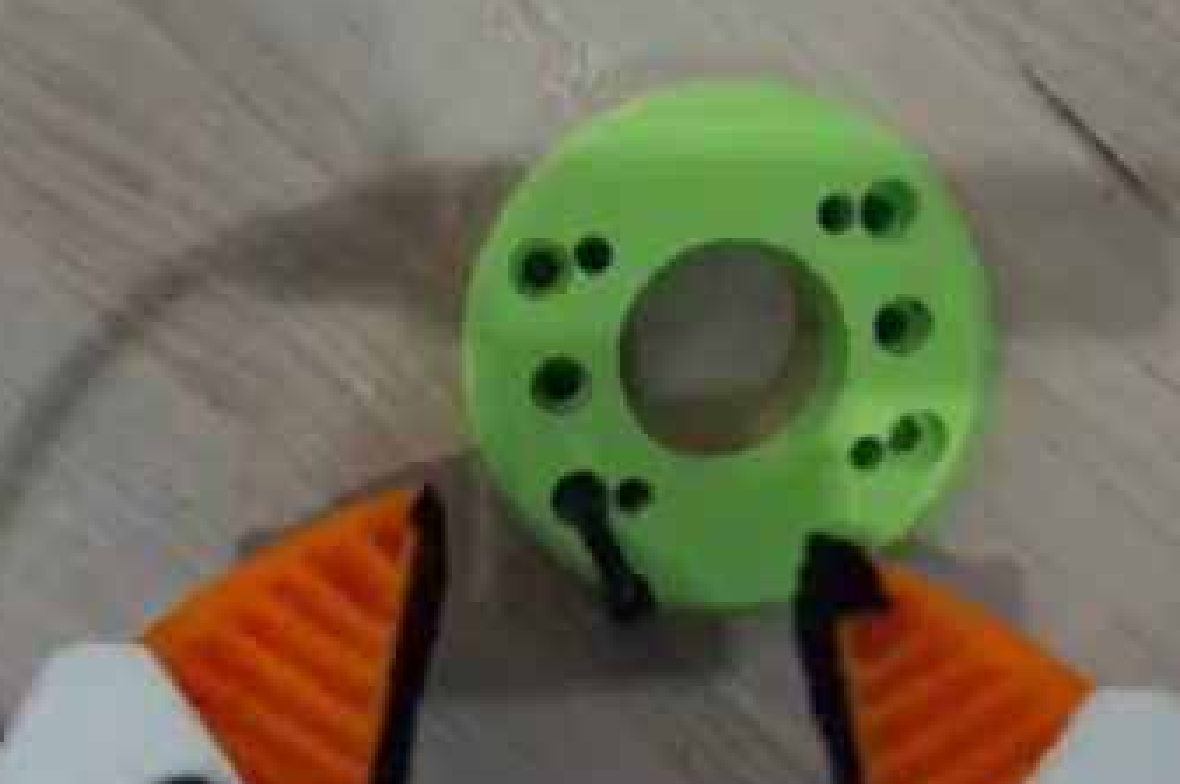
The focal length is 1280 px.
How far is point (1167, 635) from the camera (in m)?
0.243
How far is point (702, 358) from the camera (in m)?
0.225
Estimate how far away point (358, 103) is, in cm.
21.5
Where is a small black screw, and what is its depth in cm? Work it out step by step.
Position in the image: (600, 540)
Edges: (568, 474), (640, 618)
Size in pixels = √((640 - 568)² + (618 - 474)²) = 161 px
Actual size ≈ 2.8 cm
Distance from the camera = focal length · actual size / size in pixels = 1280 · 2.8 / 161 = 22.3 cm
